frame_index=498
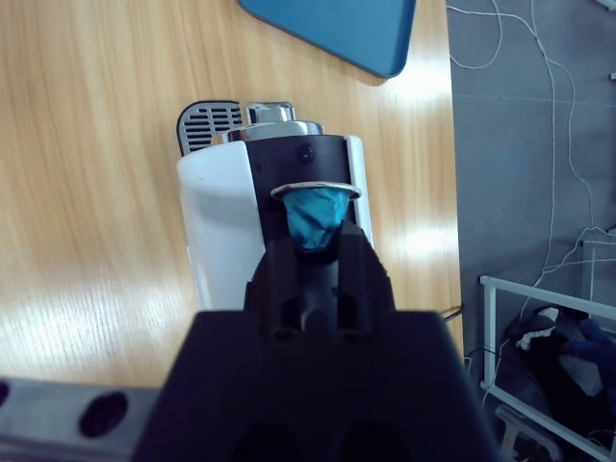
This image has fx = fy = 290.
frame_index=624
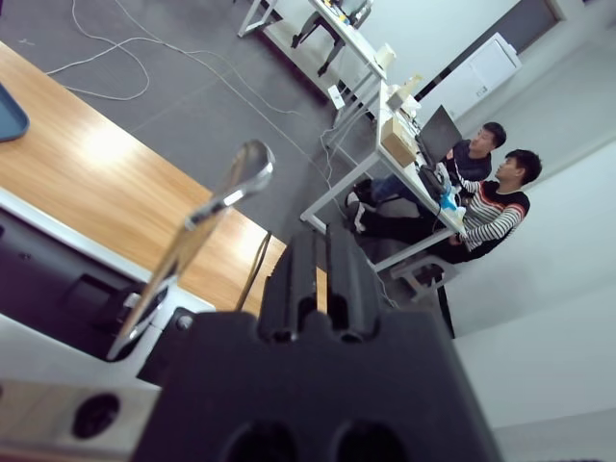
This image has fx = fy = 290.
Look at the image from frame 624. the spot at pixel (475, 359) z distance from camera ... 211cm
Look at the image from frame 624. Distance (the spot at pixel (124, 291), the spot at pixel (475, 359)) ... 247cm
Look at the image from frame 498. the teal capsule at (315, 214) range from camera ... 11cm
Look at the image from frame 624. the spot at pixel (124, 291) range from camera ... 18cm
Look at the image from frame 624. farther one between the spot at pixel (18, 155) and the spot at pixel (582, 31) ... the spot at pixel (582, 31)
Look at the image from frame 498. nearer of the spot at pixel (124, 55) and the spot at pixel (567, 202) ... the spot at pixel (124, 55)
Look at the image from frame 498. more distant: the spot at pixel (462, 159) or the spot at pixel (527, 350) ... the spot at pixel (527, 350)
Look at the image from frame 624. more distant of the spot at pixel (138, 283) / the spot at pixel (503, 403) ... the spot at pixel (503, 403)
